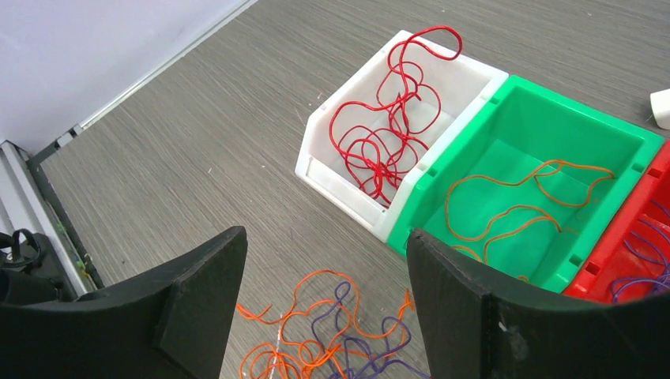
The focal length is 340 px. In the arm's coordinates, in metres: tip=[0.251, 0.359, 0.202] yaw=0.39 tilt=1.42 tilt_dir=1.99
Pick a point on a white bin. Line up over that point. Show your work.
White bin: pixel (464, 79)
Going straight down, the gripper lands at: (365, 318)
Offset right in the image ~ 0.113 m
Offset up in the image ~ 0.199 m
Image right, in the arm's axes = (cos(yaw), sin(yaw)) = (cos(0.39), sin(0.39)) = (0.925, 0.380)
Image up, in the arm's axes = (-sin(yaw), cos(yaw)) = (-0.380, 0.925)
Move = offset right * image right + offset up * image up = 0.113 * (0.925, 0.380) + 0.199 * (-0.380, 0.925) = (0.029, 0.227) m
New position = tip + move = (0.251, 0.359) + (0.029, 0.227) = (0.280, 0.586) m
Distance to move = sqrt(0.029**2 + 0.227**2) = 0.229 m
Lined up before the move (within 0.02 m)? 0.229 >= 0.02, so no
